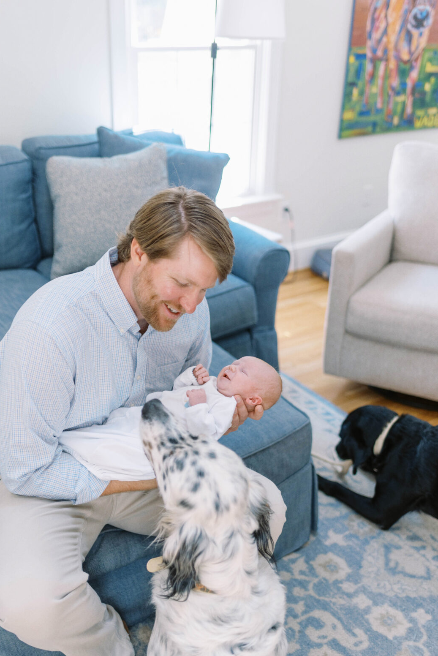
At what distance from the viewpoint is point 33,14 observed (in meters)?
2.51

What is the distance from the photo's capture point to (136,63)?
2.91m

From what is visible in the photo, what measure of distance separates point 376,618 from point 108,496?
2.88ft

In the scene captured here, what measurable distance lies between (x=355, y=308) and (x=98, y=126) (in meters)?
1.60

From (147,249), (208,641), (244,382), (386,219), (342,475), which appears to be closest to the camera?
(208,641)

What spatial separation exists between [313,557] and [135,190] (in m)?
1.51

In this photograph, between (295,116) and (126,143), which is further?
(295,116)

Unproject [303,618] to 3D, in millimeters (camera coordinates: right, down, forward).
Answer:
(240, 825, 1596)

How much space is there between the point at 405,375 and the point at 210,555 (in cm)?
176

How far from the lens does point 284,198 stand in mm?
3725

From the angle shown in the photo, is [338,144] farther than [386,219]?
Yes

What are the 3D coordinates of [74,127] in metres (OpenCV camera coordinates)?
(-0.73, -1.01, 2.82)

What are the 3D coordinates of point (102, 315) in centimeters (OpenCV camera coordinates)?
(-27, -3, 132)

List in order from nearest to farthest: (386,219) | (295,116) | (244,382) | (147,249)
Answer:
1. (147,249)
2. (244,382)
3. (386,219)
4. (295,116)

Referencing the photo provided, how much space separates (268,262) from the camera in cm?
236

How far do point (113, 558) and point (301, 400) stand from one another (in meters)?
1.38

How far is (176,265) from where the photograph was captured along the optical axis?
1.26 m

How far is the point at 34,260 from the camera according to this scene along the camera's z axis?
2466mm

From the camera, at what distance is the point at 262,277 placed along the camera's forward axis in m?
2.37

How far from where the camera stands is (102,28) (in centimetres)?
271

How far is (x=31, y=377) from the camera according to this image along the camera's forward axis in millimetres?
1162

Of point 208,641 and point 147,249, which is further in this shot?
point 147,249

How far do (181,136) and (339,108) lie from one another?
1.46 meters
